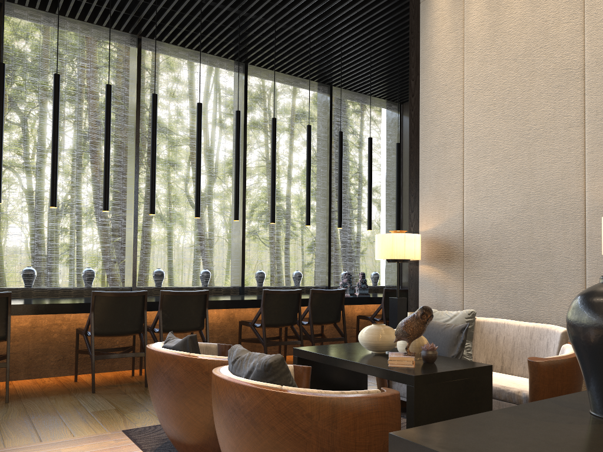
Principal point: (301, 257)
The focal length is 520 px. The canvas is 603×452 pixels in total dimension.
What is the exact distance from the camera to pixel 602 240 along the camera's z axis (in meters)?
2.87

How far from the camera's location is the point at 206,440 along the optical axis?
2.51 metres

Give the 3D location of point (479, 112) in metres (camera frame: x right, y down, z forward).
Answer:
(1.38, -1.12, 4.04)

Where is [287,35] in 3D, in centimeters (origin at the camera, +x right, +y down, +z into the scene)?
(-17, -275, 646)

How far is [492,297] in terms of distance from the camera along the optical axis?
389cm

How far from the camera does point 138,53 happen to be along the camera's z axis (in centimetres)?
652

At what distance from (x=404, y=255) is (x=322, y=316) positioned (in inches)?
67.0

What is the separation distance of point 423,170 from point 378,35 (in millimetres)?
2784

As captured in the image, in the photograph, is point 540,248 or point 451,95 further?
point 451,95

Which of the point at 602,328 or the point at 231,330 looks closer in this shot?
the point at 602,328

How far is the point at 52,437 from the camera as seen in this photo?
308 centimetres

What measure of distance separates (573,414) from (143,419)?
105 inches

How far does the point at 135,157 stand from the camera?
6.47 meters

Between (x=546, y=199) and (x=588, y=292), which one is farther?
(x=546, y=199)

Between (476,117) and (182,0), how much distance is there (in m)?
3.61

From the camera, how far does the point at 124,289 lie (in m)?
6.44

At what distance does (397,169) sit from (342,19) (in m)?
2.18

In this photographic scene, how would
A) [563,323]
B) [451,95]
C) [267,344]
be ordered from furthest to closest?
[267,344] → [451,95] → [563,323]

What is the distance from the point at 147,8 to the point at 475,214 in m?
4.32

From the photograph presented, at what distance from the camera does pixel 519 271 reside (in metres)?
3.71

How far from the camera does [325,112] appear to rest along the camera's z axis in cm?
824

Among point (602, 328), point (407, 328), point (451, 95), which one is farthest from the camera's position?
point (451, 95)

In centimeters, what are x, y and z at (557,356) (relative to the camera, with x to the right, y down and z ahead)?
(138, 54, 280)
